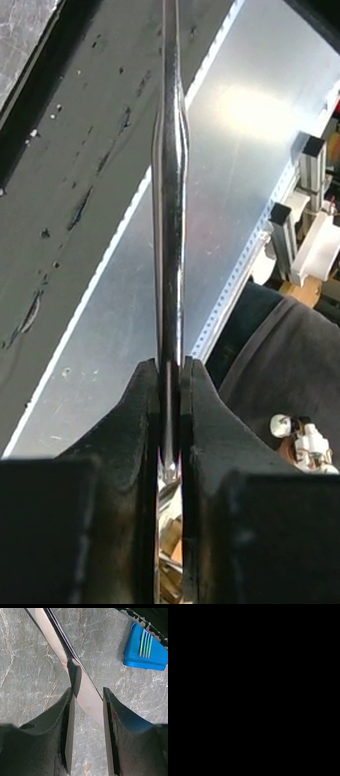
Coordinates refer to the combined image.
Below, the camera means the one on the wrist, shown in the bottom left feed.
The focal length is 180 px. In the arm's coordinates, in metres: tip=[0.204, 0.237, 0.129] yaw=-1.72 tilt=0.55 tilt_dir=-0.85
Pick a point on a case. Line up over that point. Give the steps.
Case: pixel (134, 653)
Spot straight below the gripper: (89, 692)
Offset right in the image ~ 0.112 m
Offset up in the image ~ -0.018 m (measured parallel to the ground, though from here the point appears above the landing spot)
Image right, in the arm's axes = (cos(yaw), sin(yaw)) = (cos(-1.72), sin(-1.72)) = (-0.149, -0.989)
Image up, in the arm's axes = (-sin(yaw), cos(yaw)) = (0.989, -0.149)
Move = offset right * image right + offset up * image up = 0.112 * (-0.149, -0.989) + (-0.018) * (0.989, -0.149) = (-0.034, -0.108) m
Goal = tip + move = (0.204, 0.237) + (-0.034, -0.108) = (0.170, 0.129) m
Length of the move = sqrt((-0.034)**2 + (-0.108)**2) = 0.113 m
Lined up to begin with (within 0.02 m)? 0.113 >= 0.02, so no
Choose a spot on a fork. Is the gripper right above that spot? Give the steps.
Fork: pixel (145, 643)
Spot straight below the gripper: (89, 692)
Offset right in the image ~ 0.129 m
Offset up in the image ~ -0.004 m
Image right, in the arm's axes = (cos(yaw), sin(yaw)) = (cos(-1.72), sin(-1.72)) = (-0.149, -0.989)
Image up, in the arm's axes = (-sin(yaw), cos(yaw)) = (0.989, -0.149)
Move = offset right * image right + offset up * image up = 0.129 * (-0.149, -0.989) + (-0.004) * (0.989, -0.149) = (-0.023, -0.127) m
Goal = tip + move = (0.204, 0.237) + (-0.023, -0.127) = (0.181, 0.110) m
Length of the move = sqrt((-0.023)**2 + (-0.127)**2) = 0.129 m
Lined up (within 0.02 m)? 0.129 >= 0.02, so no
